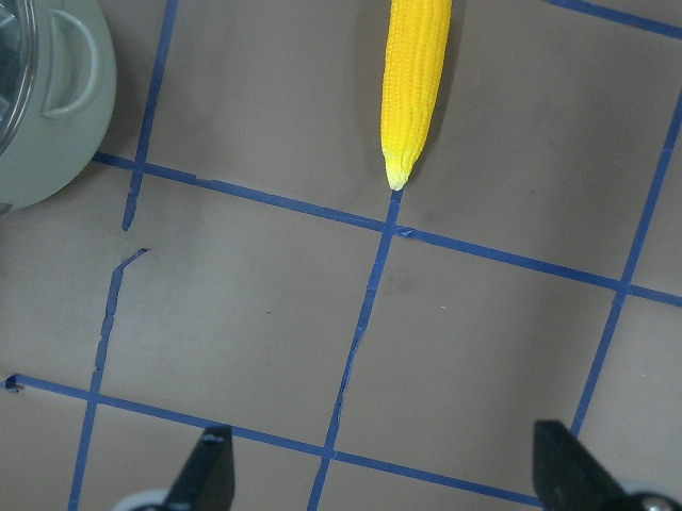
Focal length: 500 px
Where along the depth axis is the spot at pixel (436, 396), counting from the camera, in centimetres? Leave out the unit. 49.7
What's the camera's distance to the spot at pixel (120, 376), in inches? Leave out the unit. 19.5
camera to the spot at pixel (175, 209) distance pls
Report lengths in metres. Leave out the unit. 0.471
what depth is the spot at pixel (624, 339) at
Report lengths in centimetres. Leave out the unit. 48.8
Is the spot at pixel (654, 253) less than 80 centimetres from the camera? yep
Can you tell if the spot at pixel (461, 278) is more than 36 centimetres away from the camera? yep
